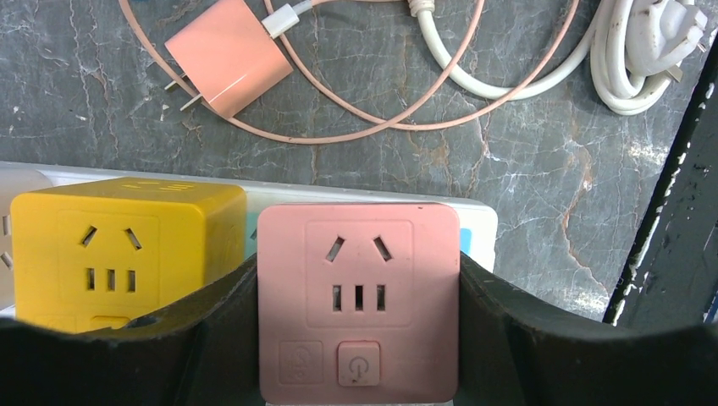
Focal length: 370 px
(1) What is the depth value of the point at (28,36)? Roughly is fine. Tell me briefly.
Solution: About 0.18 m from the camera.
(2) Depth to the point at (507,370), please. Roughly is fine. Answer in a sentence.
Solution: Its depth is about 0.07 m.
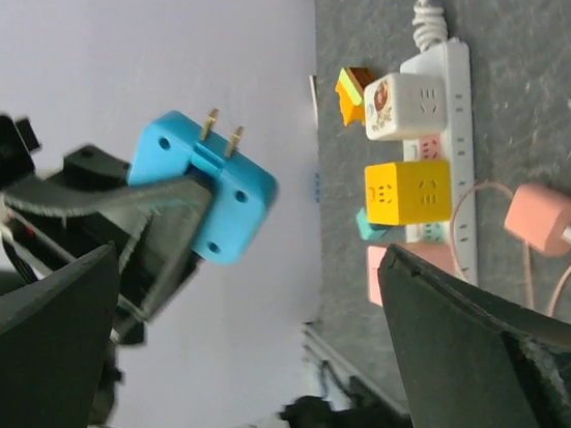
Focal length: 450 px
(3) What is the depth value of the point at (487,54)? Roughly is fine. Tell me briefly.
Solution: About 0.42 m from the camera.
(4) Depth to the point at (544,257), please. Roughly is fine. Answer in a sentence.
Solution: Its depth is about 0.38 m.
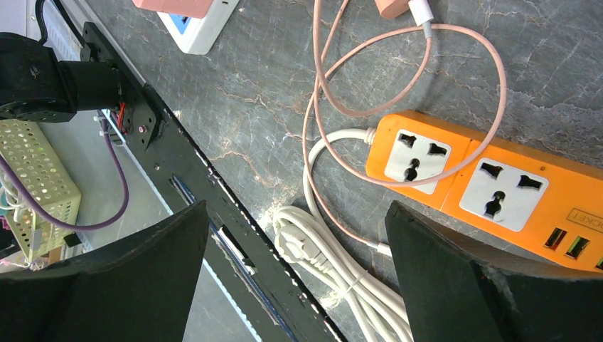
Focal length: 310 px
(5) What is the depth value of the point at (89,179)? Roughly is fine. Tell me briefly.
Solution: About 0.59 m from the camera.
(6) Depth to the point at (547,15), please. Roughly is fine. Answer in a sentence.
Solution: Its depth is about 0.17 m.
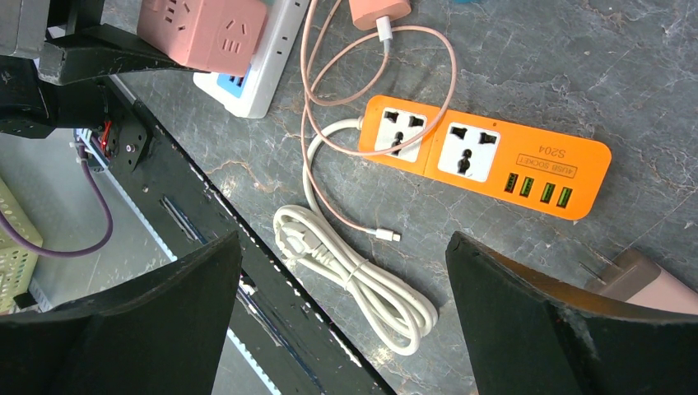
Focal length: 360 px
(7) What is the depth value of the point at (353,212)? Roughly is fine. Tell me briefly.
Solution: About 0.32 m from the camera.
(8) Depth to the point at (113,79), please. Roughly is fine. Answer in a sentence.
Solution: Its depth is about 0.45 m.
